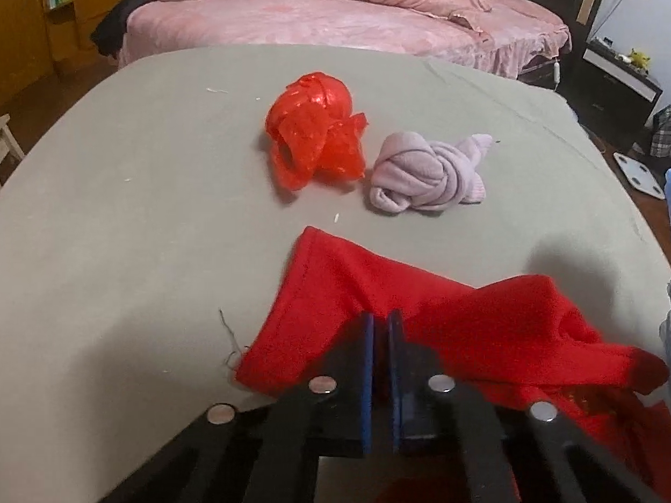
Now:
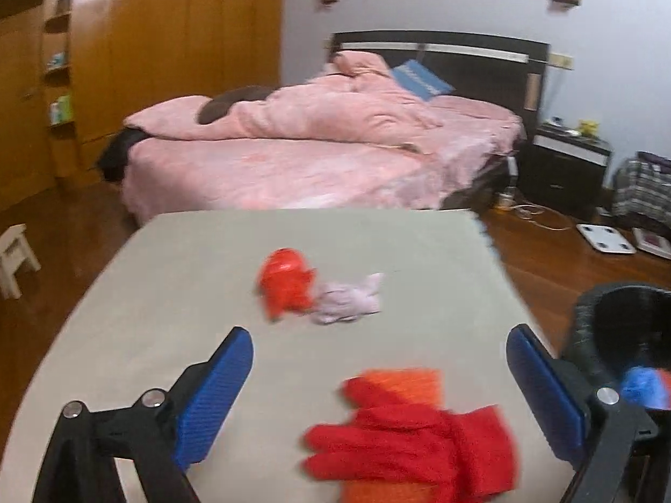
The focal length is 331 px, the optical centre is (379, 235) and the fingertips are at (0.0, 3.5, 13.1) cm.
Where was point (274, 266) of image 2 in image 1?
[297, 97]
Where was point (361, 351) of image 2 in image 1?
[472, 270]
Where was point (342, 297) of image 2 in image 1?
[429, 164]
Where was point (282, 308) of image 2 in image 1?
[307, 174]
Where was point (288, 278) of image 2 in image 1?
[321, 120]
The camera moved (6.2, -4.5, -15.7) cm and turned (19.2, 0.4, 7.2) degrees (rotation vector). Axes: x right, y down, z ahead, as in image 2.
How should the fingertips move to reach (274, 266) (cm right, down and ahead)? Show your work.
In image 1: (297, 97)
Lens distortion: too large to triangulate
Depth by eye: about 34.7 cm
Right of the camera: about -11.4 cm
Down from the camera: about 3.4 cm
From the fingertips = (right, down, depth) - fingertips = (-11.4, 3.4, 34.7) - (0.0, 3.5, 13.1) = (-11.4, -0.1, 21.6) cm
Would closing now pinch that exact spot? no
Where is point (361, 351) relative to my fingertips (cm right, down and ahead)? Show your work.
In image 1: (472, 270)
Lens distortion: small
Without the rotation = (472, 270) rotated by (-19.2, -0.4, -7.2) degrees = (489, 377)
Disparity in x = 489 - 361 = 128 px
Pixels from centre = 489 - 379 = 110 px
Depth = (focal length * move right - pixels from centre * move ahead) / disparity = (331 * 6.2 - 110 * (-15.7)) / 128 = (2052.2 - (-1727)) / 128 = 3779.2 / 128 = 29.5 cm
Right of the camera: about -1.7 cm
Down from the camera: about 10.8 cm
From the fingertips = (right, down, depth) - fingertips = (-1.7, 10.8, 29.5) - (0.0, 3.5, 13.1) = (-1.7, 7.3, 16.4) cm
Would closing now pinch that exact spot? no
